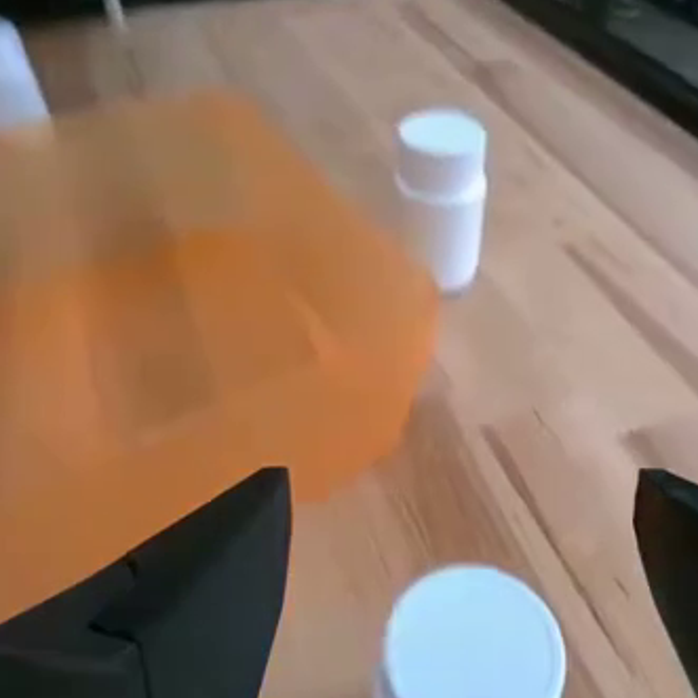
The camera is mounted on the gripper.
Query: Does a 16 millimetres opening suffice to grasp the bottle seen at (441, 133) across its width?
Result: No.
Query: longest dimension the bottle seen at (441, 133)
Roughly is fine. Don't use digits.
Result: Seventy-four millimetres.
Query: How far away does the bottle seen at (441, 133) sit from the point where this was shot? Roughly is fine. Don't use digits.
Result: Two hundred seventy-one millimetres.
